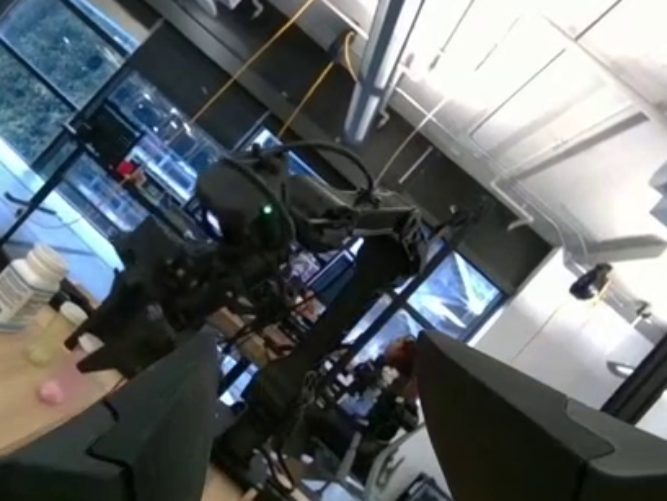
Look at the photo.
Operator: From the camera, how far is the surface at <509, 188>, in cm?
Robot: Somewhere near 431.4 cm.
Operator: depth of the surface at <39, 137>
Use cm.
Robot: I'd say 386.6 cm.
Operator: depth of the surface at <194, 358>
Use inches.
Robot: I'd estimate 3.5 in.
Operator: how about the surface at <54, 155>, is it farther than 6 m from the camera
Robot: No.
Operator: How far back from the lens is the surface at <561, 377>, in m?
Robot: 4.171 m or so.
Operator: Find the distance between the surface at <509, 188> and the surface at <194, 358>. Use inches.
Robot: It's about 176.0 in.
